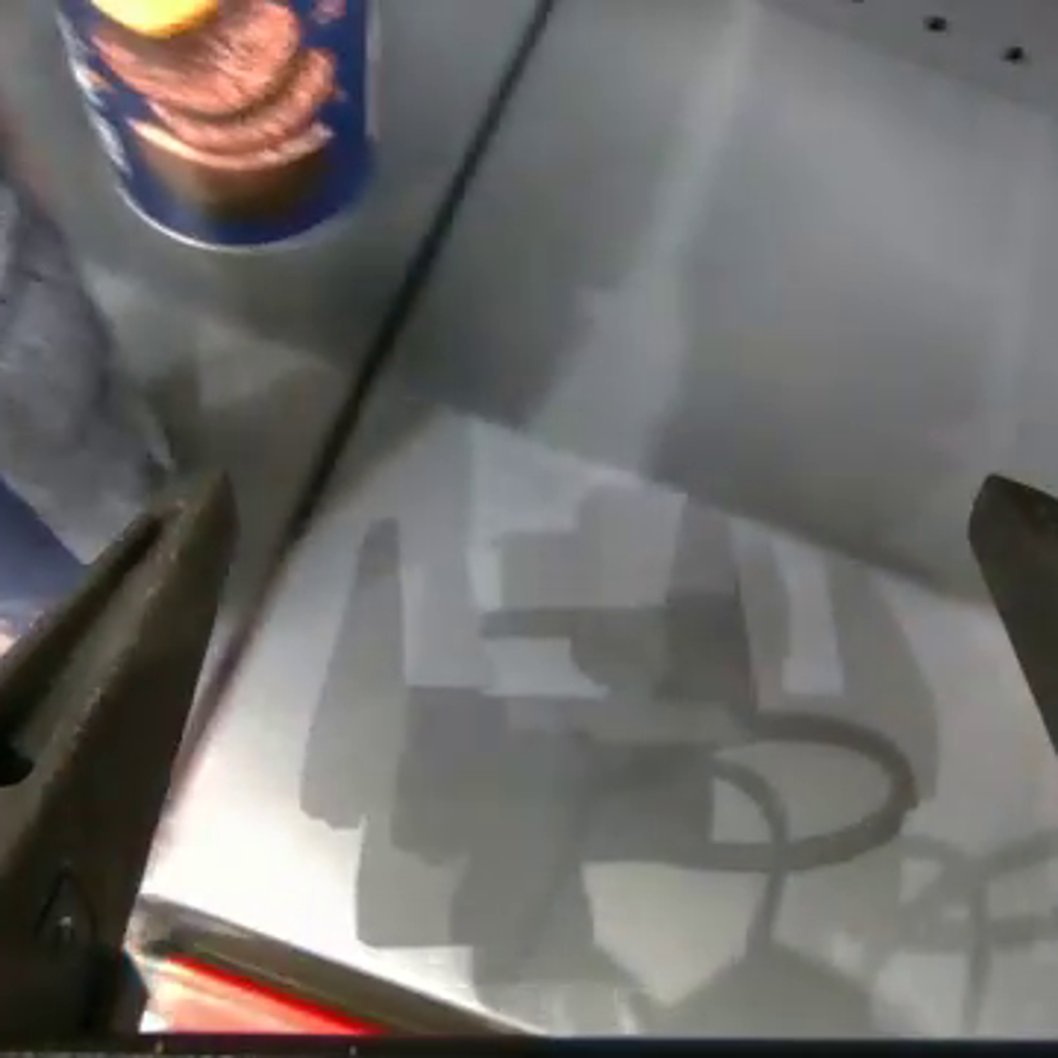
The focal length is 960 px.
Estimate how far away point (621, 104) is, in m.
0.28
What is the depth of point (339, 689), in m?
0.22
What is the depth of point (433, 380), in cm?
24.8
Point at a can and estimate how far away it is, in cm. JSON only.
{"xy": [224, 83], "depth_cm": 19.7}
